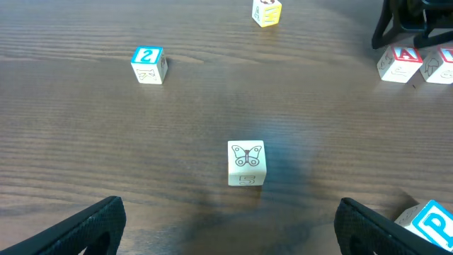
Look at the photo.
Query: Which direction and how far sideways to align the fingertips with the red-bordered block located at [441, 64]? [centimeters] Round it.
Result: The lateral offset of the red-bordered block located at [441, 64] from the gripper fingertips is 24 centimeters to the right.
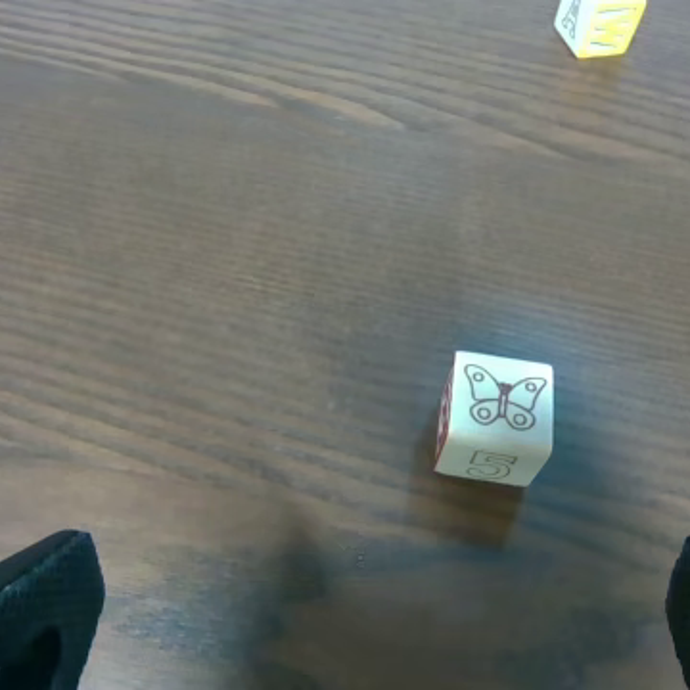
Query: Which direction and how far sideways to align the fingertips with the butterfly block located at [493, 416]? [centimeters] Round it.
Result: The lateral offset of the butterfly block located at [493, 416] from the gripper fingertips is 3 centimeters to the right.
